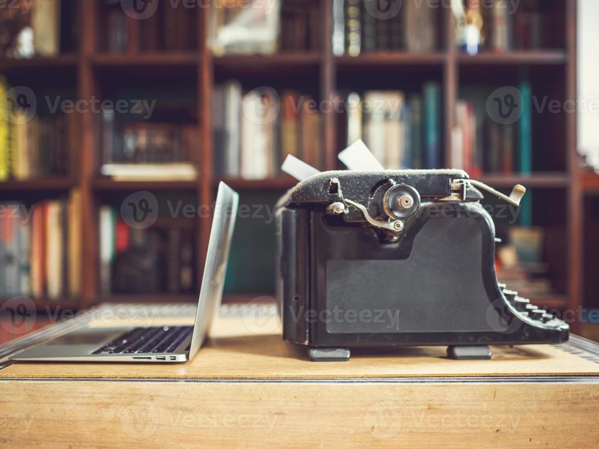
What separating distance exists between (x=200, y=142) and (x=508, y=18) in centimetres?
130

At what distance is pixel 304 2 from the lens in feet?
6.24

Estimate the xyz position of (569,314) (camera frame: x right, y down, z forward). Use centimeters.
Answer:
(101, 33, 182)

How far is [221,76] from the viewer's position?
6.59 ft

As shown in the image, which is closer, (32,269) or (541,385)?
(541,385)

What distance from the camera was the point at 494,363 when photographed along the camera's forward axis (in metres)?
0.74

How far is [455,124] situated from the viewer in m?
1.85

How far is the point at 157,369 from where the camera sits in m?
0.70

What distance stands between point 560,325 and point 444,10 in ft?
4.62

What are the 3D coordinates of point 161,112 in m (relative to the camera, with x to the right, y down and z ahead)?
(-0.57, -0.46, 1.99)

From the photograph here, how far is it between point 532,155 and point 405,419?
173 cm

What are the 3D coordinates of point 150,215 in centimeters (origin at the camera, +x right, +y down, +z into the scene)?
(-65, -4, 209)

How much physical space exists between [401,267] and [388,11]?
1.44 metres

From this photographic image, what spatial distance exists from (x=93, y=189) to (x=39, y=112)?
594 millimetres

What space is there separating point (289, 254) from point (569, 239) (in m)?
1.46

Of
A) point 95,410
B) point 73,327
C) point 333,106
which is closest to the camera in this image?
point 95,410

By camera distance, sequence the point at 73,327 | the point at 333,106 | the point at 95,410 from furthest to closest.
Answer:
the point at 333,106 > the point at 73,327 > the point at 95,410

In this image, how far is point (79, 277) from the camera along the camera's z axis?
1826 mm

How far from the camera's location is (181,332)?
0.95m

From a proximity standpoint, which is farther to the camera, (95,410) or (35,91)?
(35,91)

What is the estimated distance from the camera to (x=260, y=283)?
220cm

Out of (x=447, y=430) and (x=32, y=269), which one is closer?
(x=447, y=430)

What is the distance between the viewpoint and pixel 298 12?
6.25ft
